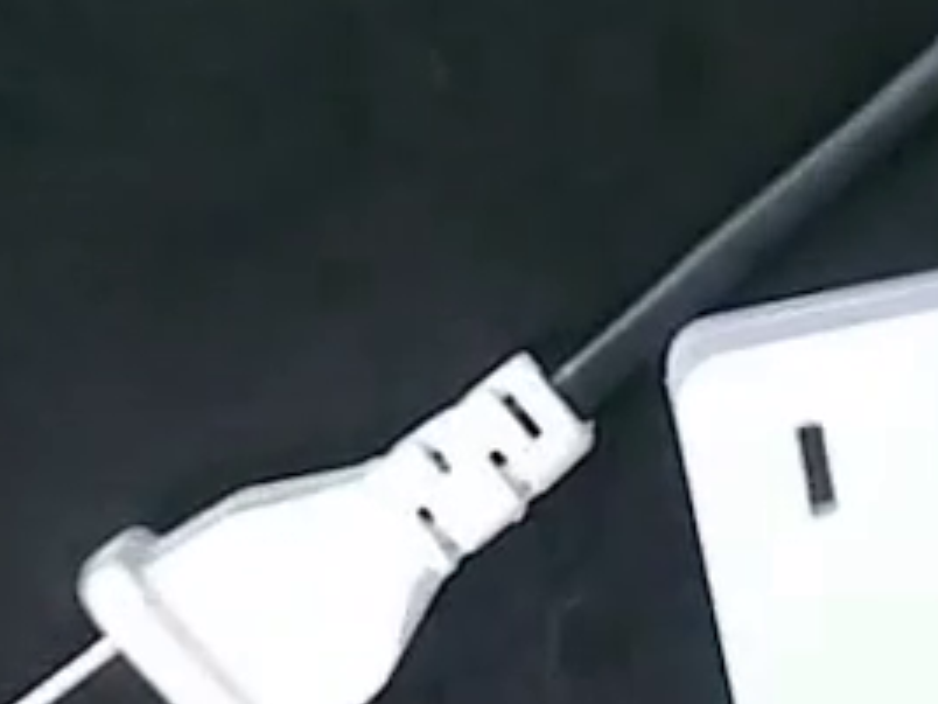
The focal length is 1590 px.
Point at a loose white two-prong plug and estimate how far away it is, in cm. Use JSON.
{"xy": [267, 621], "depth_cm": 13.0}
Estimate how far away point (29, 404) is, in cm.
13.2
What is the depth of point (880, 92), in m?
0.12
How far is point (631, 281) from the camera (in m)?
0.13
